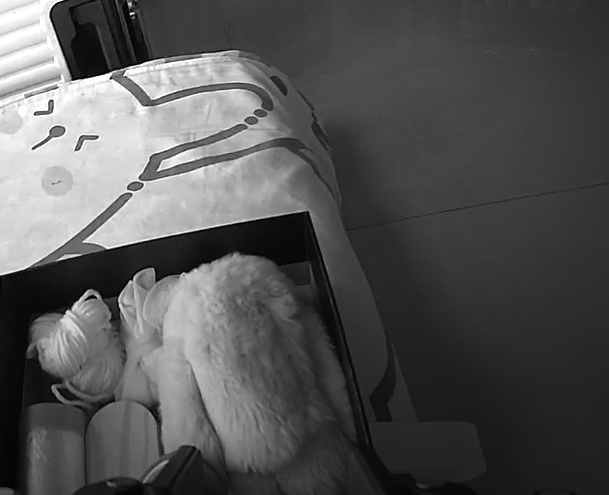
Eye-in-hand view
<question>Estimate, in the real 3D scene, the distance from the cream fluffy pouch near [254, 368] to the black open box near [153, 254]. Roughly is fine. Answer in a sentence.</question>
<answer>I get 114 mm.</answer>
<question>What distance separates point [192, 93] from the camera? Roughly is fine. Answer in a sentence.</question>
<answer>I'd estimate 556 mm.</answer>
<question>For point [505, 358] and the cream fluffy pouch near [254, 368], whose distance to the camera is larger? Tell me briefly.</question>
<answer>Looks like point [505, 358].</answer>
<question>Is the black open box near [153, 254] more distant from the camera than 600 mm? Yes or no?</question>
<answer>no</answer>
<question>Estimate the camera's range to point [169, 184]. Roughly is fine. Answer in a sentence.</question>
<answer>Point [169, 184] sits about 467 mm away.</answer>
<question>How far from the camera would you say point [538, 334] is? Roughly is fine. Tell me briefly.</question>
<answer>Approximately 557 mm.</answer>
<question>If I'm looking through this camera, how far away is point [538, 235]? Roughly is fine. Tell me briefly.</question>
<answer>644 mm, roughly.</answer>
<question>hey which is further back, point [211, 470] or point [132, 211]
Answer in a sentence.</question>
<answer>Point [132, 211] is further away.</answer>
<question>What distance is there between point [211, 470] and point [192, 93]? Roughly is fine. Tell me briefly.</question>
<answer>Looks like 402 mm.</answer>
